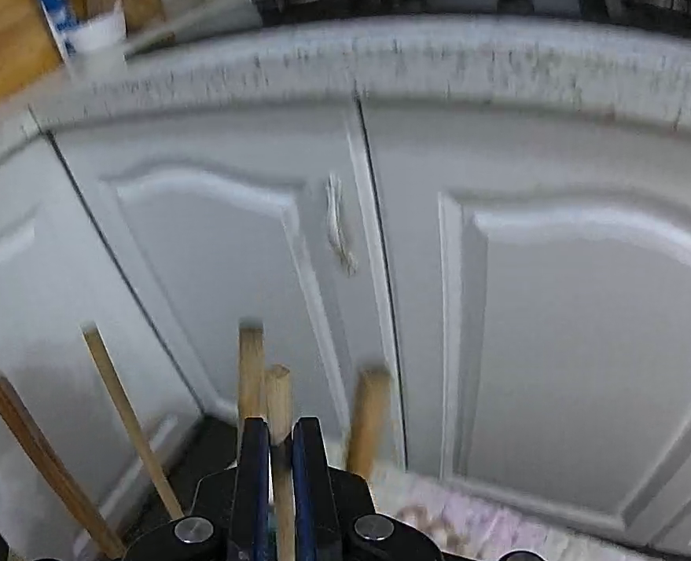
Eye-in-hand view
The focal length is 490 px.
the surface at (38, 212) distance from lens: 55cm
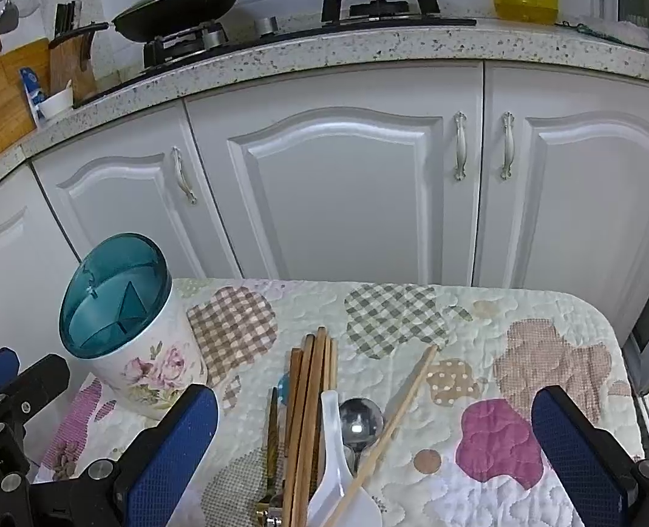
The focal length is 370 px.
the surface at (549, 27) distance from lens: 52cm
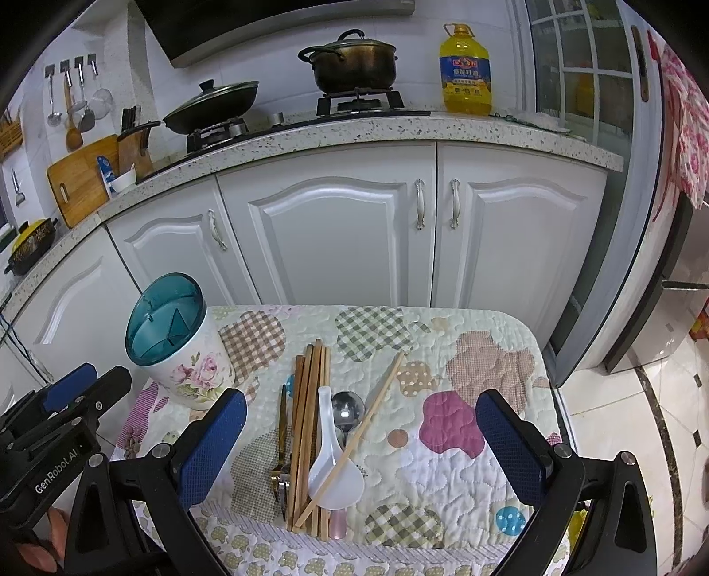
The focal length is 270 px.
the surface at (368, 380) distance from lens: 31cm
